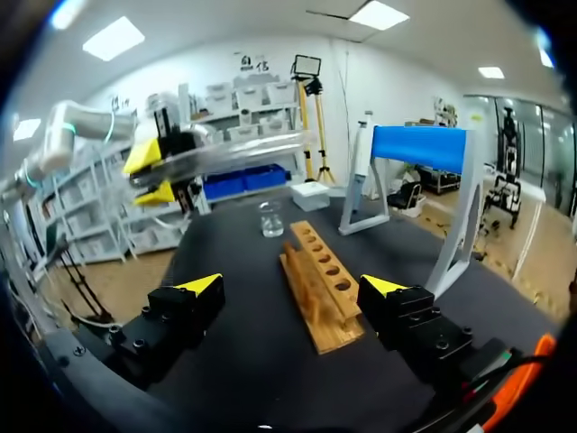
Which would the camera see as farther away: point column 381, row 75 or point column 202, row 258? point column 381, row 75
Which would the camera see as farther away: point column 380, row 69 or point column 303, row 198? point column 380, row 69
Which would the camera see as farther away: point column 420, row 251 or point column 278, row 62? point column 278, row 62
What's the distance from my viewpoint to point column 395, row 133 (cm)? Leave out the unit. 30.4
